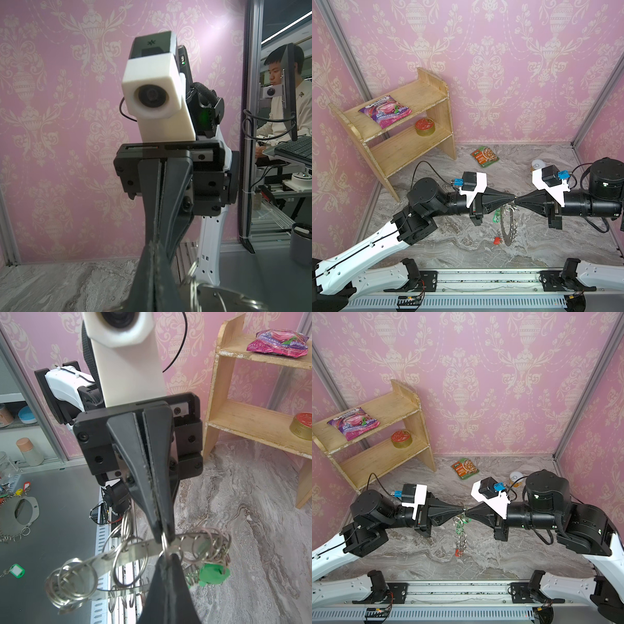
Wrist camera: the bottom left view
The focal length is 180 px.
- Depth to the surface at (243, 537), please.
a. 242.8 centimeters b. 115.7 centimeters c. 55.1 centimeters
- c. 55.1 centimeters
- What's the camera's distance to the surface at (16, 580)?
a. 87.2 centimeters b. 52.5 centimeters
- b. 52.5 centimeters
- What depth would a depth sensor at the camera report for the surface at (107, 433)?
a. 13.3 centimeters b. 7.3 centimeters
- a. 13.3 centimeters
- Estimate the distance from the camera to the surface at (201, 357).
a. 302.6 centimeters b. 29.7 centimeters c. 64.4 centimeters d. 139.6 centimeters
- c. 64.4 centimeters
